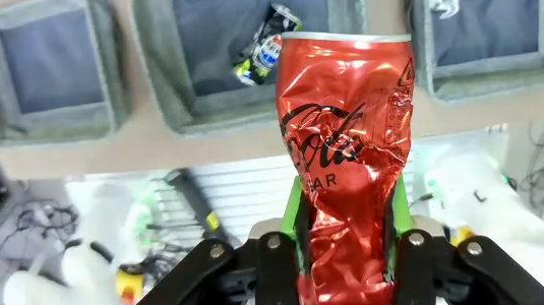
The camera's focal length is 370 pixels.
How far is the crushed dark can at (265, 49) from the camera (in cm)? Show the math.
True span ≈ 11.6 cm
Opposite edges: (243, 84), (290, 10)
Span in pixels = √((290 − 243)² + (84 − 10)²) = 88 px
Distance from the camera = focal length × true span ÷ span in pixels = 370 × 11.6 ÷ 88 = 48.8 cm
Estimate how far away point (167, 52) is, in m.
0.48
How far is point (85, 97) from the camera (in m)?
0.51
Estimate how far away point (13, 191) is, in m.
1.33
